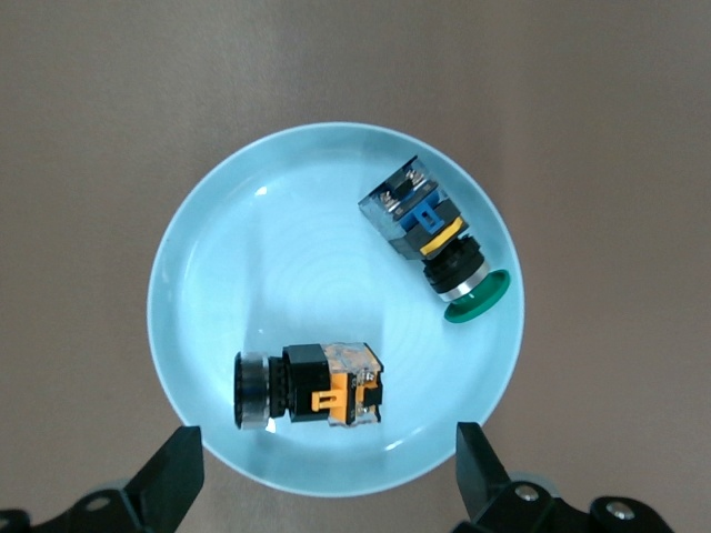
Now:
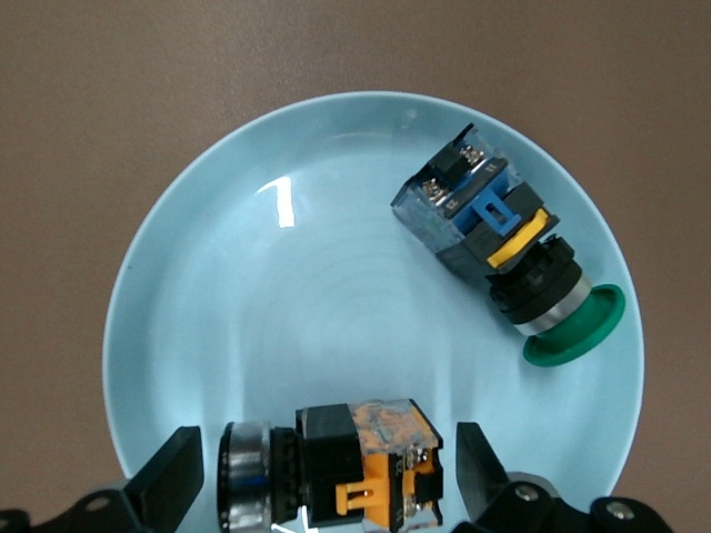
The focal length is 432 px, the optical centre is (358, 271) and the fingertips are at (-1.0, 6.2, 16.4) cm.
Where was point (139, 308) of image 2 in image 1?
[172, 270]
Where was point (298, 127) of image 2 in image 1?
[293, 142]
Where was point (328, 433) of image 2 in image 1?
[307, 360]
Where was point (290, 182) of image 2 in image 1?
[285, 182]
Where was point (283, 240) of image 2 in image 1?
[278, 225]
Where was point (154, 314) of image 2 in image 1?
[182, 275]
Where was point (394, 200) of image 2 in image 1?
[361, 201]
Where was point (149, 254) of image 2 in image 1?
[181, 231]
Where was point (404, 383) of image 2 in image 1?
[361, 331]
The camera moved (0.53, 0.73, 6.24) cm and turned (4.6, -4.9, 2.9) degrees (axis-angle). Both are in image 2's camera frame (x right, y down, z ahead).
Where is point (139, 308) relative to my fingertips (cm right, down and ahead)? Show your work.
Same point in image 1: (172, 270)
Lens distortion: small
With the camera's turn undone = (172, 270) rotated by (-4.6, 4.9, -2.9) degrees = (215, 312)
Shift in x = 215 − 139 = 76 px
Pixels from centre = 215 − 358 = -143 px
Depth = (focal length × move right − pixels from centre × move ahead) ÷ shift = (432 × 0.53 − (-143) × 6.24) ÷ 76 = (228.96 − (-892.32)) ÷ 76 = 1121.28 ÷ 76 = 14.8 cm
Right of the camera = (x − centre x) × depth ÷ focal length = (139 − 358) × 14.8 ÷ 432 = -7.5 cm
Down from the camera = (y − centre y) × depth ÷ focal length = (308 − 271) × 14.8 ÷ 432 = 1.3 cm
From the fingertips = (right, down, depth) − fingertips = (-7.5, 1.3, 14.8) − (-1.0, 6.2, 16.4) = (-6.5, -4.9, -1.6) cm
Between the fingers? no
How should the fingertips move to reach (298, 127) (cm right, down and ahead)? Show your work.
Same point in image 1: (293, 142)
Lens distortion: small
With the camera's turn undone = (293, 142) rotated by (-4.6, 4.9, -2.9) degrees = (326, 182)
Shift in y = 182 − 127 = 55 px
Pixels from centre = 182 − 271 = -89 px
Depth = (focal length × move down − pixels from centre × move ahead) ÷ shift = (432 × 0.73 − (-89) × 6.24) ÷ 55 = (315.36 − (-555.36)) ÷ 55 = 870.72 ÷ 55 = 15.8 cm
Right of the camera = (x − centre x) × depth ÷ focal length = (298 − 358) × 15.8 ÷ 432 = -2.2 cm
Down from the camera = (y − centre y) × depth ÷ focal length = (127 − 271) × 15.8 ÷ 432 = -5.3 cm
From the fingertips = (right, down, depth) − fingertips = (-2.2, -5.3, 15.8) − (-1.0, 6.2, 16.4) = (-1.2, -11.5, -0.6) cm
Between the fingers? no
